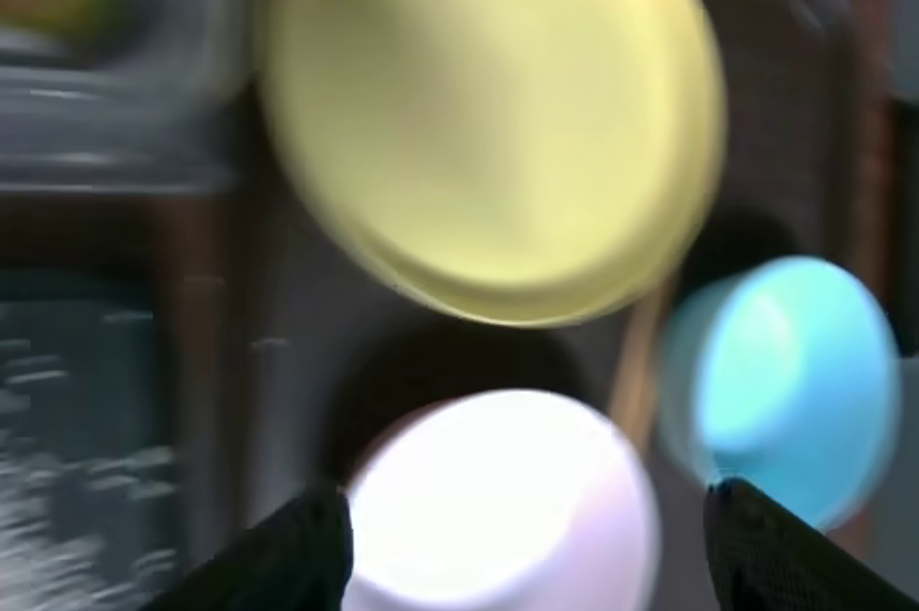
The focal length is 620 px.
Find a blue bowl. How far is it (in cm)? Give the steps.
Position in the image: (780, 386)
Edge pixels: (665, 334), (897, 424)
Apparent size = sqrt((897 - 665)**2 + (424 - 334)**2) = 249 px
Real size ~ 11.8 cm
Distance = focal length * real size / apparent size = 620 * 11.8 / 249 = 29.4 cm
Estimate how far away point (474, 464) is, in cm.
24.7
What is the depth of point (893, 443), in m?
0.352
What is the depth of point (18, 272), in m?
0.185
